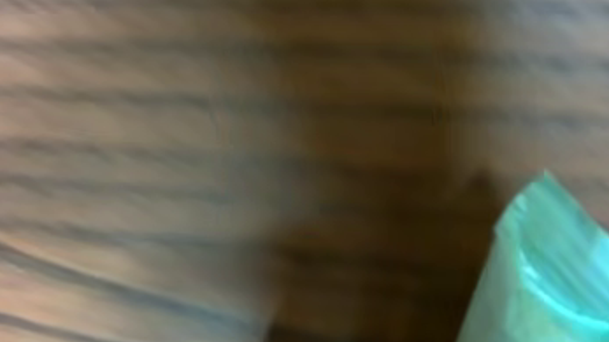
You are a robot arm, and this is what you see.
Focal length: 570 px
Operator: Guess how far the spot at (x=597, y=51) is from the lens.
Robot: 7.6cm.
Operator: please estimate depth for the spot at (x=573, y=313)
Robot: 7.6cm.
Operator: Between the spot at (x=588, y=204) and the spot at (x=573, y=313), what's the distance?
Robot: 1.6cm.
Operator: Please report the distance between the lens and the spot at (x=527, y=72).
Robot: 7.8cm.
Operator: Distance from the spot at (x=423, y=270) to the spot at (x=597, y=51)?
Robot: 3.9cm.
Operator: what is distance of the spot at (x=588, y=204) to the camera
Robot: 8.0cm.
